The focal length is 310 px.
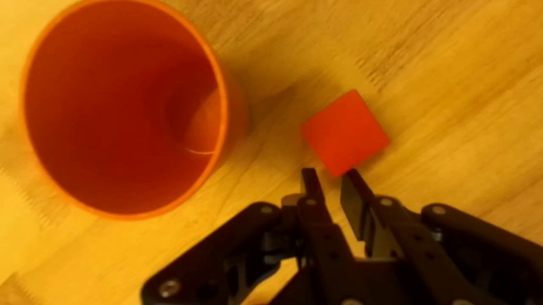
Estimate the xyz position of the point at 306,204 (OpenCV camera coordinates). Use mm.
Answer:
(14, 20, 126)

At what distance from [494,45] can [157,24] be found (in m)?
0.165

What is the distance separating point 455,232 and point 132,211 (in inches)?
4.51

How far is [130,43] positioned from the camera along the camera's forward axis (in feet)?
0.434

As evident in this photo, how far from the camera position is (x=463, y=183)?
172 millimetres

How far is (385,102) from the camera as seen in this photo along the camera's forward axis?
173mm

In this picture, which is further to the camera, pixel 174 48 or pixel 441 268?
pixel 174 48

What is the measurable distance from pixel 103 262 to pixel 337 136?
176 mm

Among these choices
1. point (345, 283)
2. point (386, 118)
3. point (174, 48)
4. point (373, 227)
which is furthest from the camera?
point (386, 118)

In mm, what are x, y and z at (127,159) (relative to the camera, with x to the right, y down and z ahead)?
(-69, 2, 148)

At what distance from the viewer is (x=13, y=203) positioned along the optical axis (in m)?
0.215

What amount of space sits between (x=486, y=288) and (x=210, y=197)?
0.470 ft

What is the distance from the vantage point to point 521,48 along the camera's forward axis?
0.526 ft

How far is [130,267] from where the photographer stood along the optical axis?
0.207 metres

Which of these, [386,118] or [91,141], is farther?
[386,118]

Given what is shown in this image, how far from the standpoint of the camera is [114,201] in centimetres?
11.9

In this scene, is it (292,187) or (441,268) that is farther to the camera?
(292,187)

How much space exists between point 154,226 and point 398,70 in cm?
17.5

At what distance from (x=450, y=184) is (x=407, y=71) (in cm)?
6.7

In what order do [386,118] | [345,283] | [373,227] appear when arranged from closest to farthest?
[345,283] < [373,227] < [386,118]

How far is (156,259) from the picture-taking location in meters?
0.204

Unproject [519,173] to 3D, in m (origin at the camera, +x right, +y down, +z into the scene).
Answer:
(0.132, 0.011, 0.167)

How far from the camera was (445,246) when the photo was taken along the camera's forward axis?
0.377 ft
